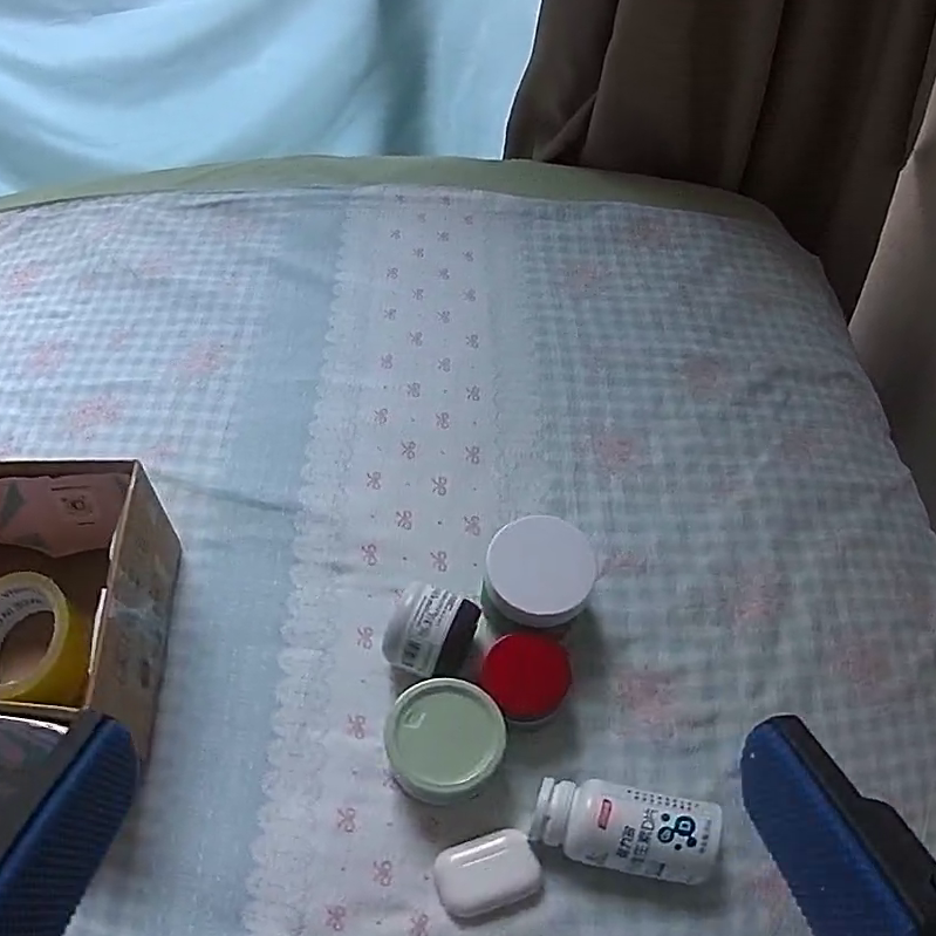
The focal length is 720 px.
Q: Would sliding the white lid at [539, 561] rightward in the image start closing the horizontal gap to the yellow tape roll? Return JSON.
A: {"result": "no"}
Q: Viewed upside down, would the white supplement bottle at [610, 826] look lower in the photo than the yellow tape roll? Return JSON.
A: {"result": "no"}
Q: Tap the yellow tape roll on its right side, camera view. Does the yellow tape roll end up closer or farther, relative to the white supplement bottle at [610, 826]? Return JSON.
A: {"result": "farther"}
